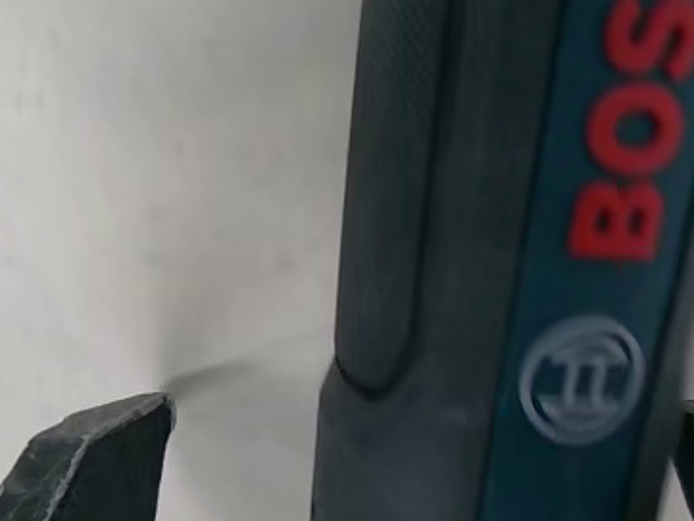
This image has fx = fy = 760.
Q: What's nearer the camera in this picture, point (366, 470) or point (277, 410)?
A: point (366, 470)
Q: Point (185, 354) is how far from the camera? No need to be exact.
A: about 104 millimeters
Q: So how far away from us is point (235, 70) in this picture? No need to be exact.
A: about 92 millimeters
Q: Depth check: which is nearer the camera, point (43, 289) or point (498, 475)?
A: point (498, 475)
